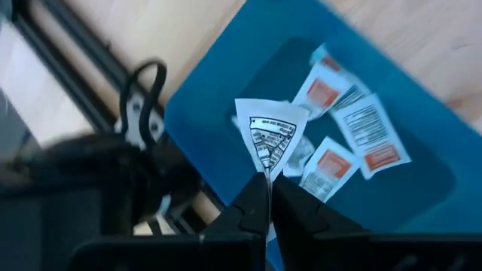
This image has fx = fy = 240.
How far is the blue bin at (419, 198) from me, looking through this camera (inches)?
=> around 6.7 inches
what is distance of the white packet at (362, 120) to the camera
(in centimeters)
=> around 17.6 centimeters
